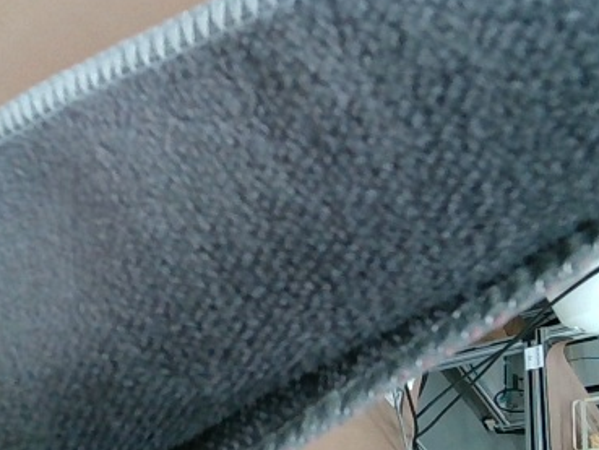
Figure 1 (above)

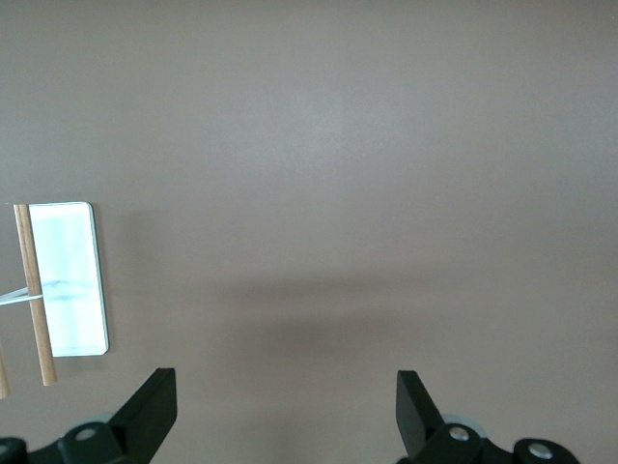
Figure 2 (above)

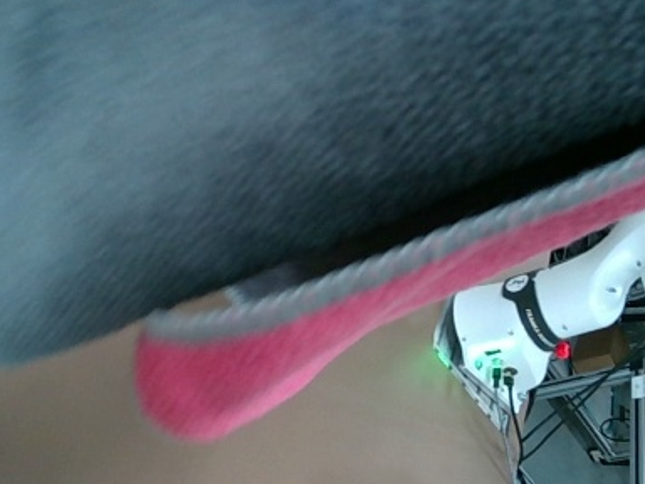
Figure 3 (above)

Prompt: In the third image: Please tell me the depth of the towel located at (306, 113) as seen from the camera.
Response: roughly 14.0 cm

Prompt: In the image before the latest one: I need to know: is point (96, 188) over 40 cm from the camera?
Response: yes

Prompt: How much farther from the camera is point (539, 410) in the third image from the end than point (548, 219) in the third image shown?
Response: 163.6 cm

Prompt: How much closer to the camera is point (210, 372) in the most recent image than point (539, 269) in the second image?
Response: 41.5 cm

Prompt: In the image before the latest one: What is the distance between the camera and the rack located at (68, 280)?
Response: roughly 57.9 cm

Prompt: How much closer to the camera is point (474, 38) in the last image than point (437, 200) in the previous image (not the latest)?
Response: 41.5 cm

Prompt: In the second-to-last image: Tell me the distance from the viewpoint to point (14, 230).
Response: roughly 57.5 cm

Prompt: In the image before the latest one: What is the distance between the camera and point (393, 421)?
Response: roughly 60.1 cm

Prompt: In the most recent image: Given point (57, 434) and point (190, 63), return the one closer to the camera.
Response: point (190, 63)

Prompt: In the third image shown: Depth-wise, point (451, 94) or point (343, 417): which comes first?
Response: point (451, 94)

